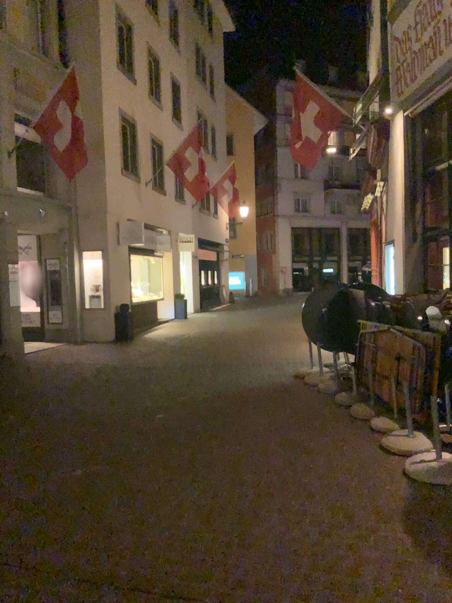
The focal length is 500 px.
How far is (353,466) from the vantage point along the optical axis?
3.75 meters

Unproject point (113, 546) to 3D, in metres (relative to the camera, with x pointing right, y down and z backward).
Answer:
(-0.66, 1.48, -2.96)

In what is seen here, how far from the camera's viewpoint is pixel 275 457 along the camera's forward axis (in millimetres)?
4086

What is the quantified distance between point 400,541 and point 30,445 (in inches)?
143

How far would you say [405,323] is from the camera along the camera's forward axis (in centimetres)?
473

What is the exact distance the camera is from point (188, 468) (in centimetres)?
401

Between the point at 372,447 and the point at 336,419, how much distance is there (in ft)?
2.64

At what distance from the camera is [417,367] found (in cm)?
441

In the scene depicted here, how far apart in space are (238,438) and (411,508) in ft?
6.20

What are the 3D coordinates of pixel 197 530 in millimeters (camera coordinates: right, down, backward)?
(-165, 1421, -3041)

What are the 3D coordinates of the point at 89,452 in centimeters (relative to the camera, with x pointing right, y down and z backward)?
(-124, 143, -459)

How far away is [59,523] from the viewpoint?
3.32 metres

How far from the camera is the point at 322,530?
9.50 feet

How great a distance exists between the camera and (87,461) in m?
4.37

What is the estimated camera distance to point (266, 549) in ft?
9.09
